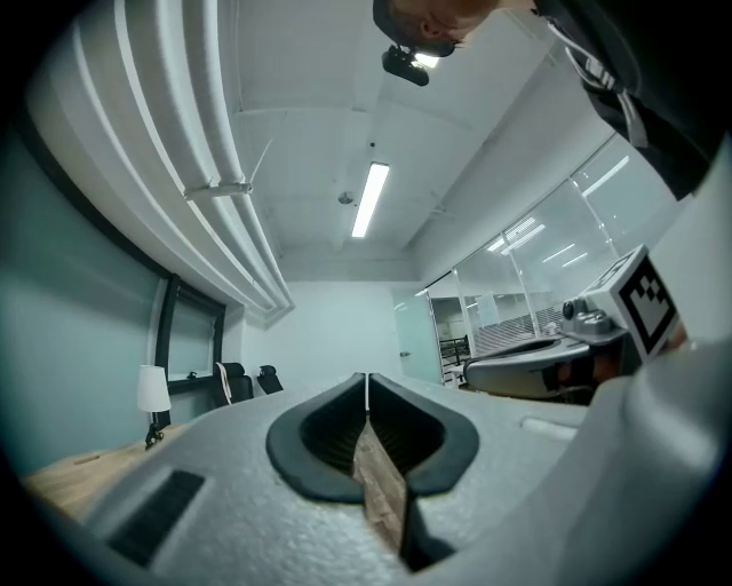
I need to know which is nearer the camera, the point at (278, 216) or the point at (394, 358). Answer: the point at (278, 216)
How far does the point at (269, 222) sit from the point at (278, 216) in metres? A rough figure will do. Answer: 0.2 m
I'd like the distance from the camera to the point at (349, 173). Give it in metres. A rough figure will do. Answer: 2.0 m
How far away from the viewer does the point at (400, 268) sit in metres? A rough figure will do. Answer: 3.8 m
